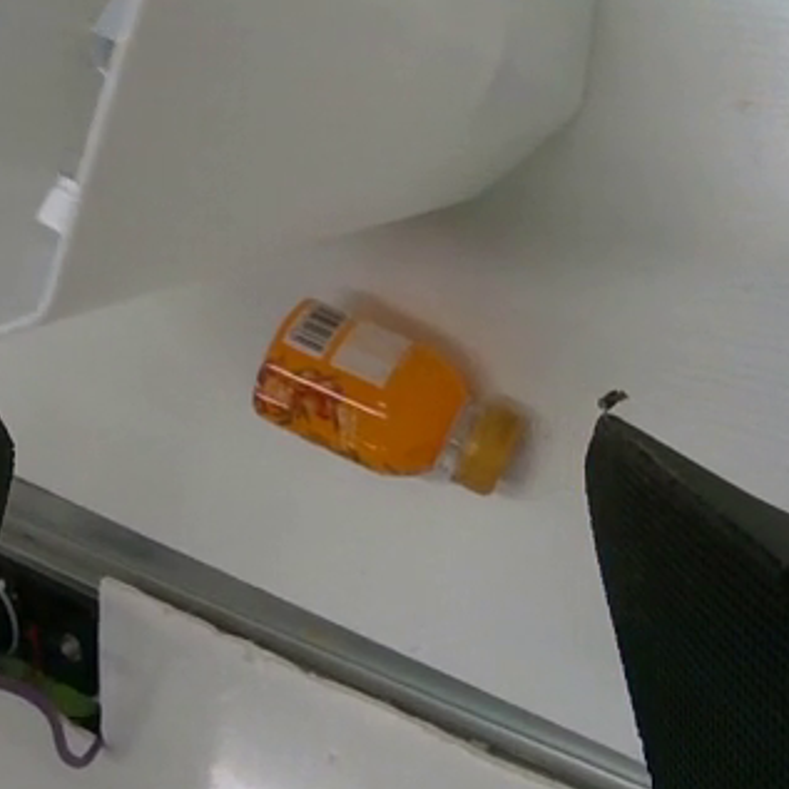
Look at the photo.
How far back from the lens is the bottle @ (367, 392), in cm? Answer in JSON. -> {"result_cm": 42.9}
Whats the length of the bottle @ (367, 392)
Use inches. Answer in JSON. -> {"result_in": 4.6}
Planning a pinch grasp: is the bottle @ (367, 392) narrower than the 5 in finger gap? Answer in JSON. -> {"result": true}
